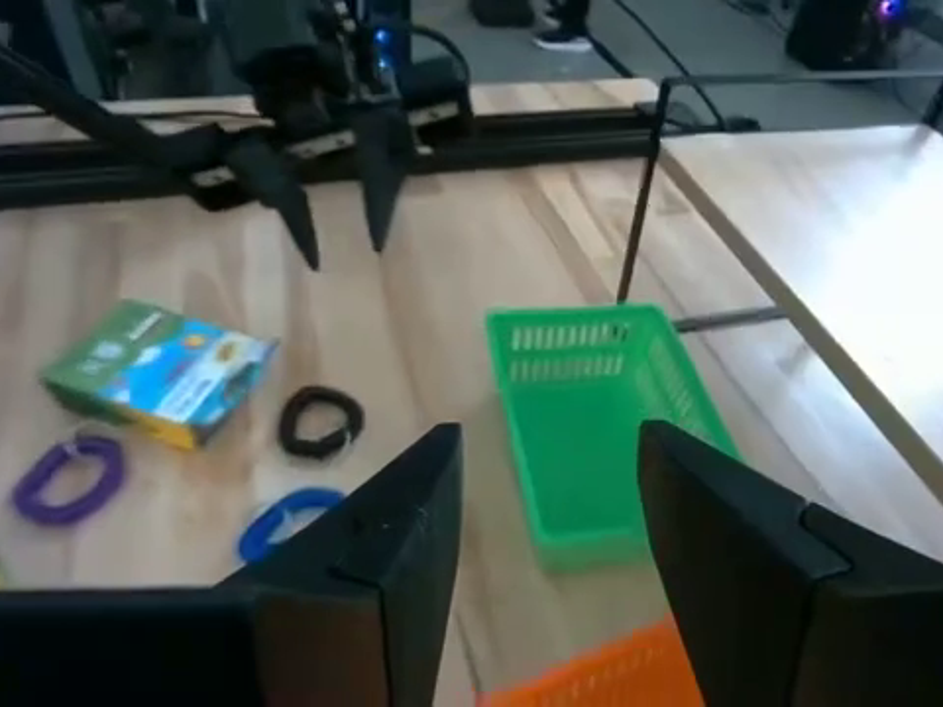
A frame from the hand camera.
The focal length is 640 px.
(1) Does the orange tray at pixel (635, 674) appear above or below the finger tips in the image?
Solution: In the image, the orange tray at pixel (635, 674) is below the finger tips.
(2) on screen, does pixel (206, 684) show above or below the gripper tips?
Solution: Pixel (206, 684) appears below the gripper tips in the picture.
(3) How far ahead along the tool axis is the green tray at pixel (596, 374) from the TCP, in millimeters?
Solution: 292 mm ahead.
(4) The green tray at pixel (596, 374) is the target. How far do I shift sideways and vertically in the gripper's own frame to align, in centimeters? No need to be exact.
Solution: To line the gripper up with the green tray at pixel (596, 374) in its own frame, it should move 5 cm to the right and 11 cm down.
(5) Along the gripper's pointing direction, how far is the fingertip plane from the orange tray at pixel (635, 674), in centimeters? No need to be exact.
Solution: 11 cm forward.
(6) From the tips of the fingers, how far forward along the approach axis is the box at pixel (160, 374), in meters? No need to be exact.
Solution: About 0.24 m.
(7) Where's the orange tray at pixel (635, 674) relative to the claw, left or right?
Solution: I'm going with right.
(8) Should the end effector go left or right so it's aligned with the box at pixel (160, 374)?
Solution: Left for the box at pixel (160, 374).
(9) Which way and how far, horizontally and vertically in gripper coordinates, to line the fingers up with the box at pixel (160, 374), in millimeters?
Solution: To line the gripper up with the box at pixel (160, 374) in its own frame, it should move 208 mm to the left and 85 mm down.
